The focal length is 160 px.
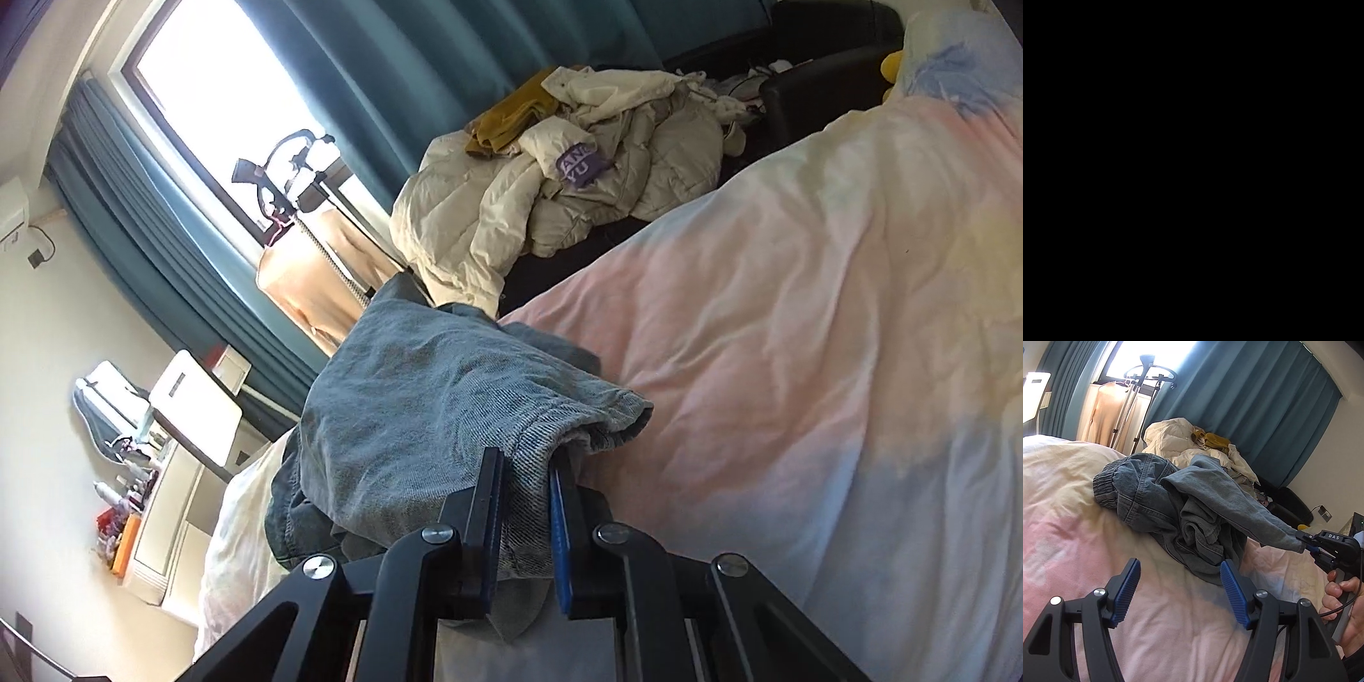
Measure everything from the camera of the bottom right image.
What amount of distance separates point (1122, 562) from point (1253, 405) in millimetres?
1559

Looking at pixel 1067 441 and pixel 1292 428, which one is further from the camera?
pixel 1292 428

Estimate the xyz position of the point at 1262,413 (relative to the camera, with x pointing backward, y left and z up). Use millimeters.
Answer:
(-1193, -663, 918)

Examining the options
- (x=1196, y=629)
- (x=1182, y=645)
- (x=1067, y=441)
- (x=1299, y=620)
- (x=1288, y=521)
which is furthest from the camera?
(x=1288, y=521)

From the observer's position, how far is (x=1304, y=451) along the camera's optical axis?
149.0 cm

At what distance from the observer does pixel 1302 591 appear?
448mm

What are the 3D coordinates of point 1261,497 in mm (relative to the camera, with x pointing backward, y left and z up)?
(-1564, -705, 148)

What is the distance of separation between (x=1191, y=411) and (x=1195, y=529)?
1.244 metres

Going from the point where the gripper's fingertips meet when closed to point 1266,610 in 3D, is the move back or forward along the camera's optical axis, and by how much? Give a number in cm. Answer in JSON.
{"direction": "back", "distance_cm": 6.4}

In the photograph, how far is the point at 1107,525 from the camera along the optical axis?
0.249 m

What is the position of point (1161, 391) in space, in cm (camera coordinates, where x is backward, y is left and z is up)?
(-99.3, 22.6, 95.1)

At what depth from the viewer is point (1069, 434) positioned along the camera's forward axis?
1.008 meters

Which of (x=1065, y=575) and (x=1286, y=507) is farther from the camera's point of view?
(x=1286, y=507)

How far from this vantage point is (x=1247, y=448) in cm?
144.1

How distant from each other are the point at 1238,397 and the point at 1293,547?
54.44 inches

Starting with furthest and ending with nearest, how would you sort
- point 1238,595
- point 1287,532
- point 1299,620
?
1. point 1287,532
2. point 1238,595
3. point 1299,620

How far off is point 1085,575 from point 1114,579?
129 millimetres

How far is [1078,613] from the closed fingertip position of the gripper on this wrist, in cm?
8.8

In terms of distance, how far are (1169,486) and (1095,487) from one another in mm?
142

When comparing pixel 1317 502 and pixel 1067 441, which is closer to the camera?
pixel 1067 441

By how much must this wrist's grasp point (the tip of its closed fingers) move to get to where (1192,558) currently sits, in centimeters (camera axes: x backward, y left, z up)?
(-16.4, -1.0, -4.5)

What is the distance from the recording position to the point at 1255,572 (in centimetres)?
38.4

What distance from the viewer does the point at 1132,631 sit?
0.151 metres

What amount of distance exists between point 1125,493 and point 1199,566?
7.19 inches

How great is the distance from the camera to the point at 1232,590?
9.2 centimetres

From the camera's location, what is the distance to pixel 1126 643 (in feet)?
0.437

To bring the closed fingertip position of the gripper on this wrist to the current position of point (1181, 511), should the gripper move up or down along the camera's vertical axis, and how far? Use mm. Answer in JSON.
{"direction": "up", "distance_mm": 41}
